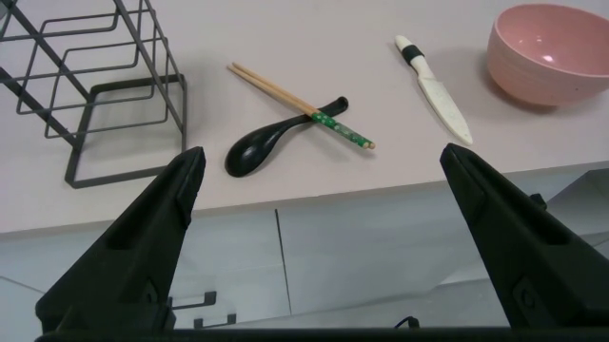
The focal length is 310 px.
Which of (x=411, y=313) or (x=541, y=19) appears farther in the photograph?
(x=411, y=313)

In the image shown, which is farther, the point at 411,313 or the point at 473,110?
the point at 411,313

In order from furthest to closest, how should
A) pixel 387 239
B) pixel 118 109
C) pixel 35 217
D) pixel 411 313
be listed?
pixel 411 313 > pixel 387 239 > pixel 118 109 > pixel 35 217

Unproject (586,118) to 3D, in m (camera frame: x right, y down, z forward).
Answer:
(0.338, -0.064, 0.361)

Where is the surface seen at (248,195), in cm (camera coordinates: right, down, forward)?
(-5.1, 2.2, 29.4)

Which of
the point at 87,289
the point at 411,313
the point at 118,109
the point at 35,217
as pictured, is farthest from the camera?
the point at 411,313

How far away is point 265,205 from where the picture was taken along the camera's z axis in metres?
0.292

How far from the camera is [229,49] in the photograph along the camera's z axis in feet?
1.460

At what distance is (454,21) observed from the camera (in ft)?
1.642

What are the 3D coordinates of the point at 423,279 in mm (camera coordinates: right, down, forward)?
(284, 251, 713)

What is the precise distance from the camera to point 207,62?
1.395ft

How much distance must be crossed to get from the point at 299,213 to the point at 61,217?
0.228 metres

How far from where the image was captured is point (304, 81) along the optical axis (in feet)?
1.313

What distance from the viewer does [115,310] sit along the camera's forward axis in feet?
0.207

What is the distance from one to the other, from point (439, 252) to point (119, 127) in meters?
0.534

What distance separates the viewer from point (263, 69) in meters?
0.415

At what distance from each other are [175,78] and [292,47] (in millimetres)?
171

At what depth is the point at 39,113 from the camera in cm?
27.7

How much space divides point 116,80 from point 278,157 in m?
0.251

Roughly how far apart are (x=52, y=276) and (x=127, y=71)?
29.9cm

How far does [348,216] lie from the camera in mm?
365

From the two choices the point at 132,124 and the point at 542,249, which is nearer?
the point at 542,249

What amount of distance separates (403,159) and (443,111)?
8.8 cm
